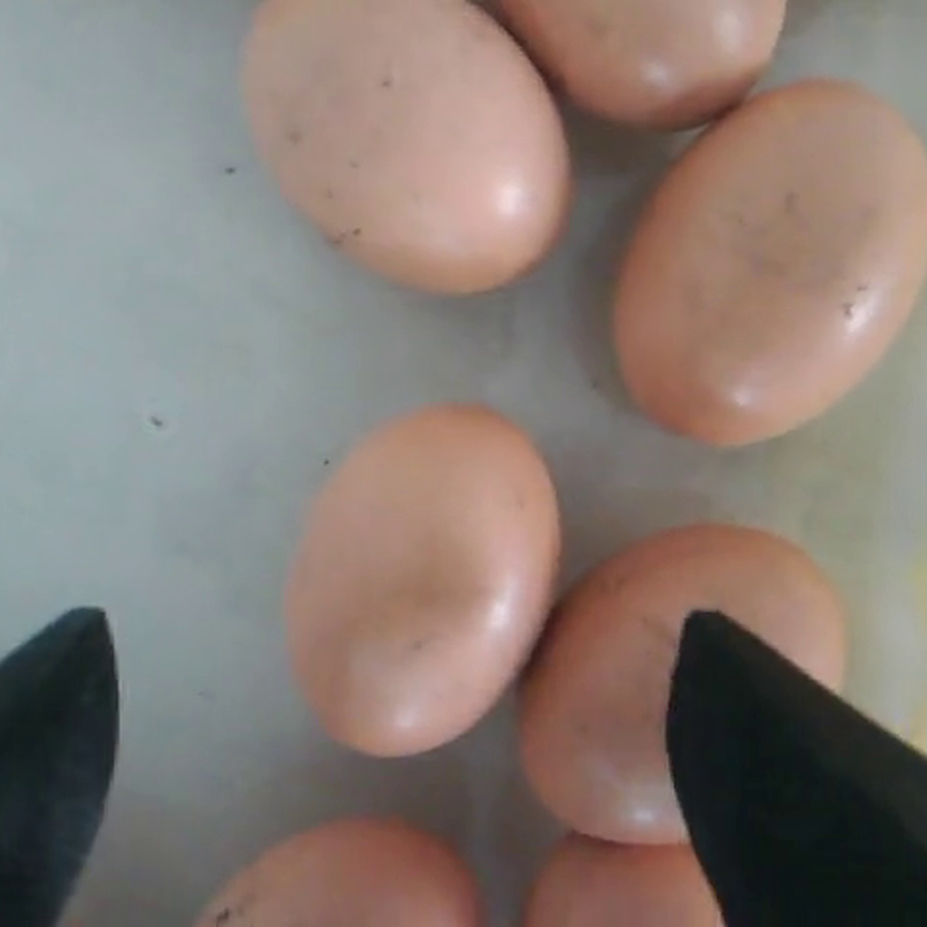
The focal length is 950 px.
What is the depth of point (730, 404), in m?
0.141
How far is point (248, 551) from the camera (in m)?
0.187
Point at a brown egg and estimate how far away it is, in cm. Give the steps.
Pixel: (775, 271)
Edges: (661, 188), (889, 341)
Apparent span = √((889 − 661)² + (341 − 188)²) = 275 px
Actual span ≈ 3.9 cm
Distance from the camera = focal length × actual span / apparent span = 950 × 3.9 / 275 = 13.5 cm
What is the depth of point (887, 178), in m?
0.133
